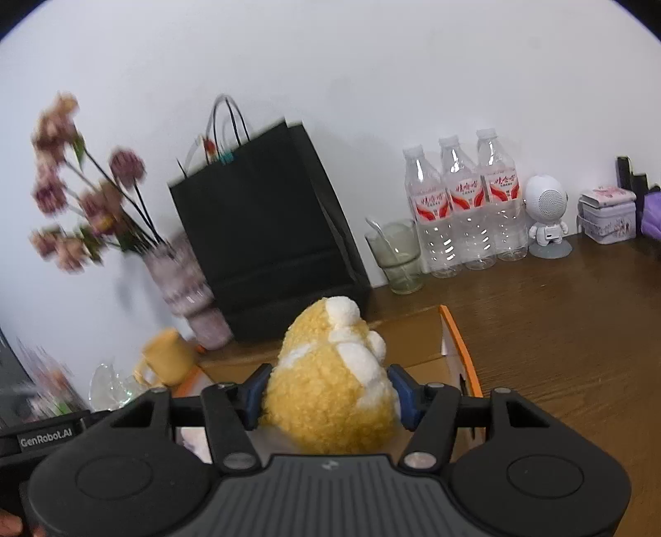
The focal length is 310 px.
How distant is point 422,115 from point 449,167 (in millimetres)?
100

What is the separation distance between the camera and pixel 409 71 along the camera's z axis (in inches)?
15.34

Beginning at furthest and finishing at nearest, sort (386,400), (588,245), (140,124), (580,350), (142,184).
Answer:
1. (142,184)
2. (140,124)
3. (588,245)
4. (580,350)
5. (386,400)

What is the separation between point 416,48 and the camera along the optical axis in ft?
1.198

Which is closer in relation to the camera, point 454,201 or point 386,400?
point 386,400

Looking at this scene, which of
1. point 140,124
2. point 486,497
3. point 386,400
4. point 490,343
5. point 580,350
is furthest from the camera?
point 140,124

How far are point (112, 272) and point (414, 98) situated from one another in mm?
867

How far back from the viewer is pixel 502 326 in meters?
0.343

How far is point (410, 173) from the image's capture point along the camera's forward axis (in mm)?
451

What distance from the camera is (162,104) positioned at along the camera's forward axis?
472 millimetres

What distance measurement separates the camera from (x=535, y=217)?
41.8cm

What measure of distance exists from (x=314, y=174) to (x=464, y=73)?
31.2 cm

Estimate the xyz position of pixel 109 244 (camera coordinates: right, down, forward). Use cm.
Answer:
(-44.7, -10.7, 49.4)

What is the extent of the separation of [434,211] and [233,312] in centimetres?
38.7

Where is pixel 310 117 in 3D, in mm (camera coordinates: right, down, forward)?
(-37, -308, 460)

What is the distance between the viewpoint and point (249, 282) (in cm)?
50.8

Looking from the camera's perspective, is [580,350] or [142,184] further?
[142,184]

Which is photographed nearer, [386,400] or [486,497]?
[486,497]

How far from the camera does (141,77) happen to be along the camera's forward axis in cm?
44.2

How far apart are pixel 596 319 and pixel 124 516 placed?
0.426 m

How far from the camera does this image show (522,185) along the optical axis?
435 mm

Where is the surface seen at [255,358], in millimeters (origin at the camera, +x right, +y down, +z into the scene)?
(-98, 78, 381)

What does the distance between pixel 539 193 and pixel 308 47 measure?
450 millimetres
